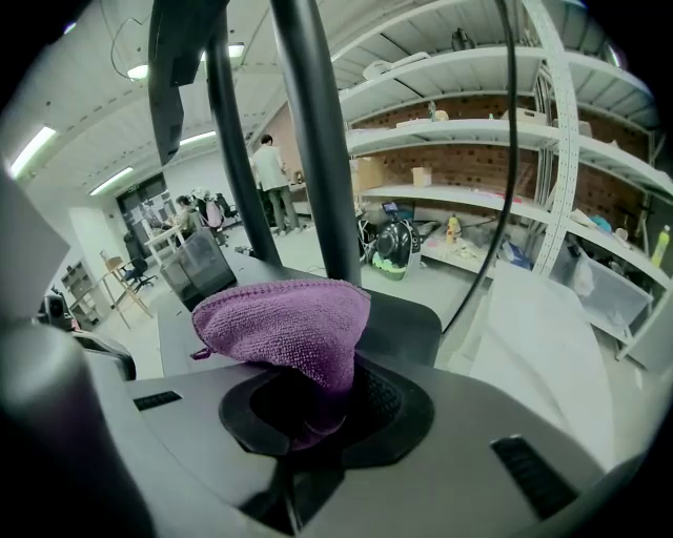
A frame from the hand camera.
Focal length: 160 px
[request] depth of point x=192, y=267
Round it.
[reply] 20 cm
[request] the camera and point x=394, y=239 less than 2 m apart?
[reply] yes
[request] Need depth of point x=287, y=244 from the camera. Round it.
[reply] 225 cm
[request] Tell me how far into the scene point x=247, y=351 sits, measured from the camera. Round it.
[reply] 7 cm
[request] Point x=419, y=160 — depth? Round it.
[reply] 133 cm
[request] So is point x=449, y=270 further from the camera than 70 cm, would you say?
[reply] yes
